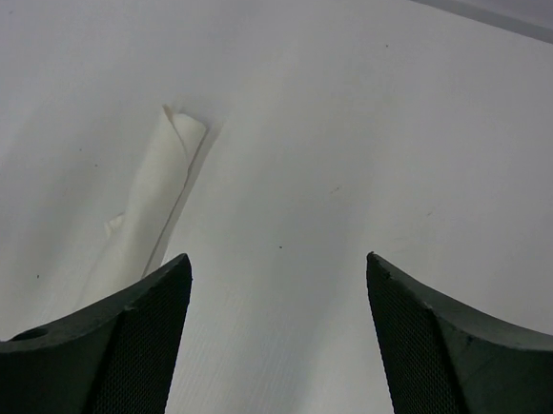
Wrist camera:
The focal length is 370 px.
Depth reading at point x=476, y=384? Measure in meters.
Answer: 0.064 m.
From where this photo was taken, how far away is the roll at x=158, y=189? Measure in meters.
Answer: 0.419 m.
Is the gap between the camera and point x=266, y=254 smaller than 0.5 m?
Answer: Yep.
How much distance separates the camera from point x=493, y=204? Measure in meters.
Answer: 0.412 m.
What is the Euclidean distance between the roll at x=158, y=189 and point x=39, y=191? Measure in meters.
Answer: 0.142 m.
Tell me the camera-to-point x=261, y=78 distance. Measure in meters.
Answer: 0.451 m.
